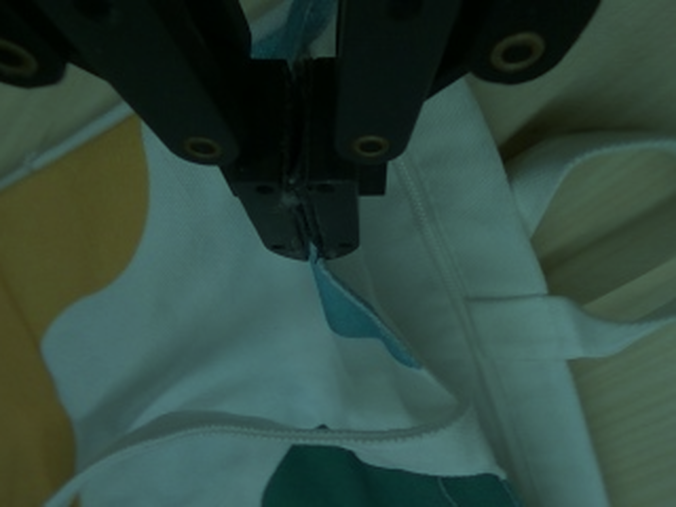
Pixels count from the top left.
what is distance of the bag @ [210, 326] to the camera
approx. 193 millimetres
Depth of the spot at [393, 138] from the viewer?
approx. 67 millimetres
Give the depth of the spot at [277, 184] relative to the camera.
approx. 77 millimetres
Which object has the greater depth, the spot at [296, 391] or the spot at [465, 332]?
the spot at [296, 391]
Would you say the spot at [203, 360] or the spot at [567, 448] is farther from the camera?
the spot at [203, 360]
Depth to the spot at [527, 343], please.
approx. 150 millimetres
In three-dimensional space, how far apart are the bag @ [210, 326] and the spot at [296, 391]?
approx. 45 millimetres
